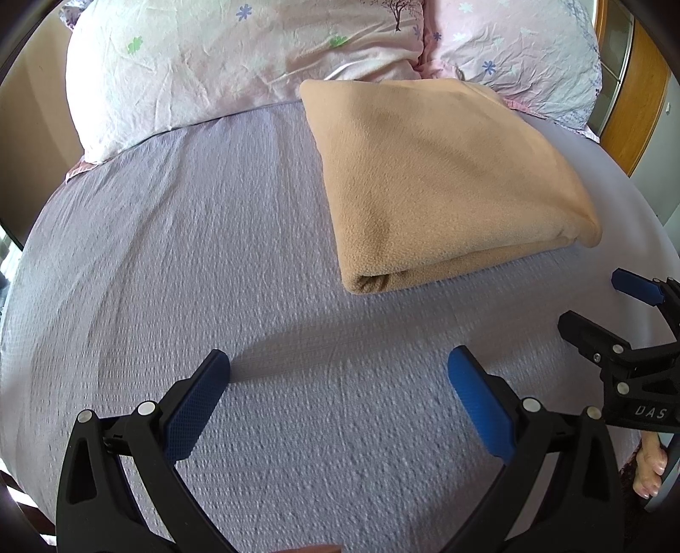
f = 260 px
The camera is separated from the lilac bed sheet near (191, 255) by 152 millimeters.
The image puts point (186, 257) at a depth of 151 millimeters.
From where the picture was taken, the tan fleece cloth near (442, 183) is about 122 millimeters away.
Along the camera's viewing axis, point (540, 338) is 118 millimeters out.
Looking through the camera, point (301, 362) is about 117 millimeters away.
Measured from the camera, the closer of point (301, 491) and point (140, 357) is point (301, 491).
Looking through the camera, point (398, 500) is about 81 millimeters away.
